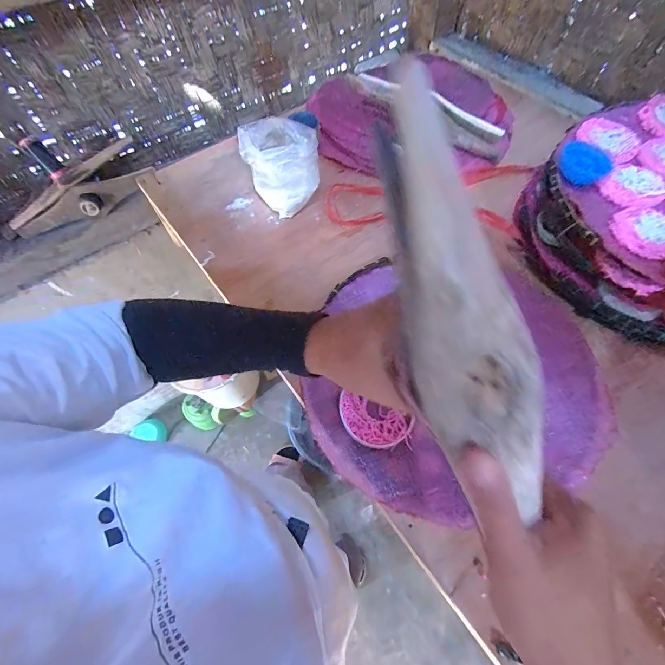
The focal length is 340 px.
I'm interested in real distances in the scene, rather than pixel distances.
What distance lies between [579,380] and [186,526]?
0.428m

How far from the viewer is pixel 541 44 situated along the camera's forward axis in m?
0.805

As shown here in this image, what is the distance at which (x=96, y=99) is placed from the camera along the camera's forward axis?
692 millimetres

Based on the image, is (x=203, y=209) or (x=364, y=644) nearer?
(x=203, y=209)

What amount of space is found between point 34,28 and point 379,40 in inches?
30.32

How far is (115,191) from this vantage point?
0.722 metres

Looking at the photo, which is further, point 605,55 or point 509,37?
point 509,37

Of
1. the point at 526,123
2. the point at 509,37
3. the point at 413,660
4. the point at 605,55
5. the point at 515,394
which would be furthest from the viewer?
the point at 413,660

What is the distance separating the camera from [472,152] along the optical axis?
59.4 centimetres

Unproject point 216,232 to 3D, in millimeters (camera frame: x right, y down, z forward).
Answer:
(-190, -165, 563)

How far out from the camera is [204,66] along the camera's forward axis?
0.759 m

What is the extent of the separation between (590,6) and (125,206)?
105.1 cm

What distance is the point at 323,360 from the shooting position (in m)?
0.256

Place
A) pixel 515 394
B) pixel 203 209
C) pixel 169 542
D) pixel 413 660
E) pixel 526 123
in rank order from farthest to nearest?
pixel 413 660 > pixel 526 123 > pixel 203 209 > pixel 169 542 > pixel 515 394

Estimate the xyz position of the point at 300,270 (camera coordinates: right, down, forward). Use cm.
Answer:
(-4.9, -9.4, 51.9)

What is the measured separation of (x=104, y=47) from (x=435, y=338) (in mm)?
877

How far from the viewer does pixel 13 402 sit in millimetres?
220

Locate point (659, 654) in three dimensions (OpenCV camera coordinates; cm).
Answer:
(28.9, 28.5, 30.4)

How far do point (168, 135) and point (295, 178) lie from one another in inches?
19.32

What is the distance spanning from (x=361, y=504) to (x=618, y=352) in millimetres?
955

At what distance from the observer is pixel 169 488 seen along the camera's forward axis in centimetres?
24.8

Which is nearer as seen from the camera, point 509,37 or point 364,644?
point 509,37

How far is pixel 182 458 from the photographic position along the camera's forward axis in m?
0.273
